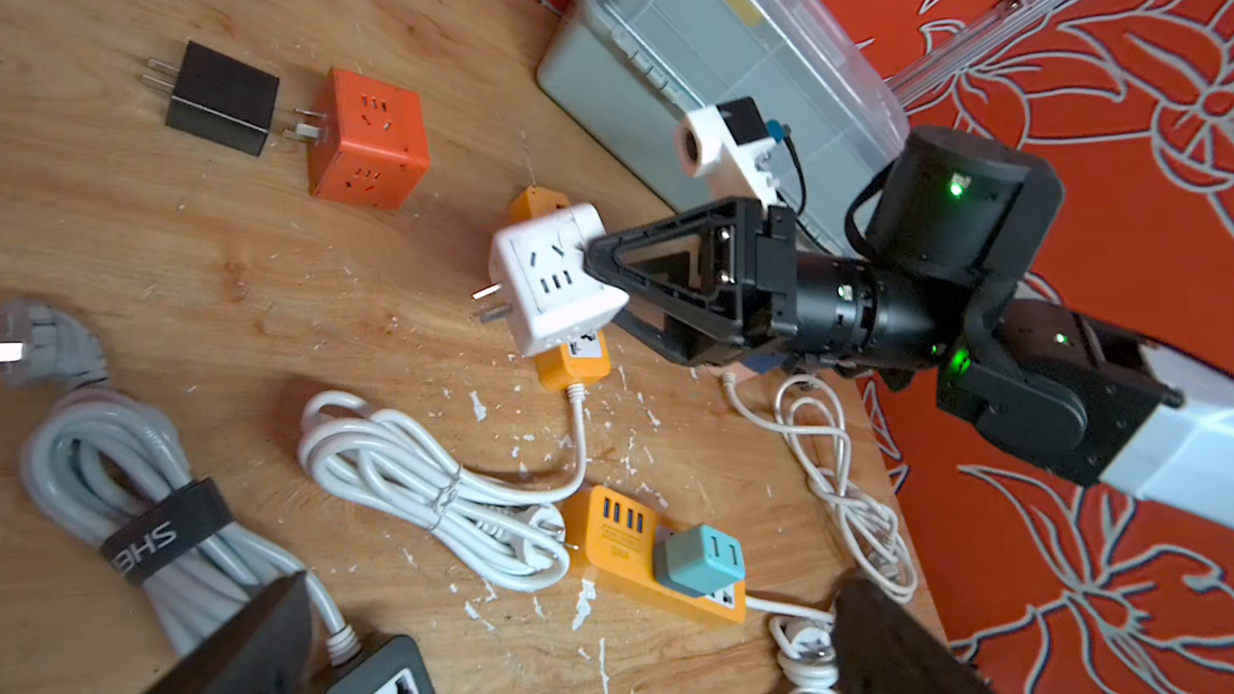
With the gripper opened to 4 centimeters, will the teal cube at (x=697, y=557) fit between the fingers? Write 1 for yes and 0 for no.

0

